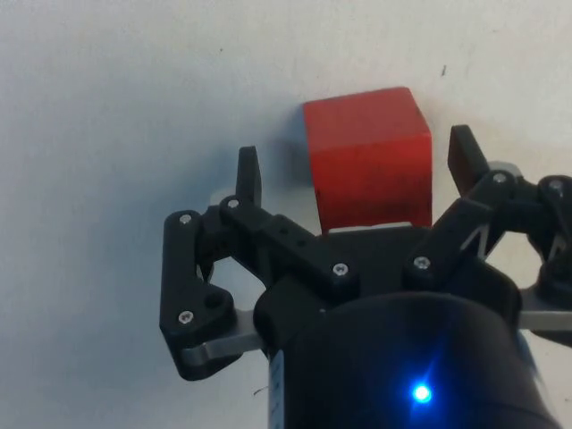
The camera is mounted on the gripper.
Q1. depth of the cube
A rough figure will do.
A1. It's 0.22 m away.

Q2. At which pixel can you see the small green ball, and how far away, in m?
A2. I can't see the small green ball here.

